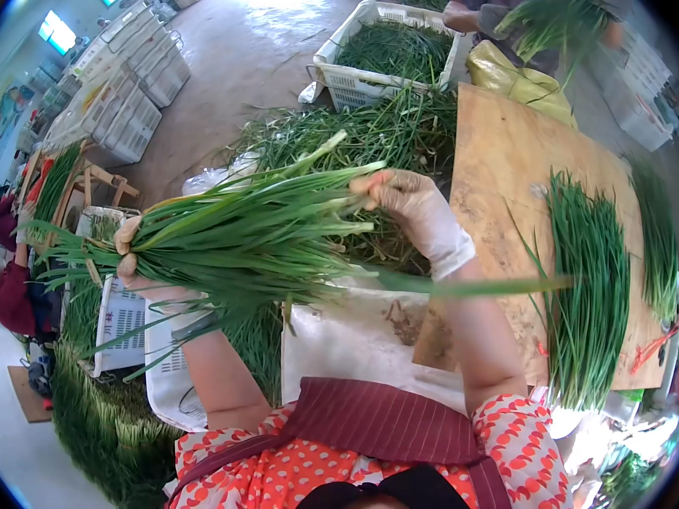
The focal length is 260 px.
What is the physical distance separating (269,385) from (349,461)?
2.006 ft

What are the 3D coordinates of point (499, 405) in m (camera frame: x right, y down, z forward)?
(0.169, 0.157, 0.200)

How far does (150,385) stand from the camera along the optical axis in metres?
0.542

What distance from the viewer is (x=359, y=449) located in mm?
192

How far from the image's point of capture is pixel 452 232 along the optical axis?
0.815ft

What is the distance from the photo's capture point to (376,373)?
0.328 metres

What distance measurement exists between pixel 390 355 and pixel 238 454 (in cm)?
26.8

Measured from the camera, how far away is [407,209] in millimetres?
248

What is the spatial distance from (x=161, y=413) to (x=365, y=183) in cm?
81.0

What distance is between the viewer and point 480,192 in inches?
15.83

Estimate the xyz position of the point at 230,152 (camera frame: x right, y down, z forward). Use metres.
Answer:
(-0.516, -0.487, 1.099)

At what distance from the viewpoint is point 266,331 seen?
0.694 m

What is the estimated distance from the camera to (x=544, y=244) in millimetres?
352

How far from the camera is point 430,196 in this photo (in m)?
0.247

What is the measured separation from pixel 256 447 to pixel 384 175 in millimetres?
301

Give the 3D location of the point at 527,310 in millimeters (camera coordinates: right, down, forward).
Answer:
(310, 91, 340)
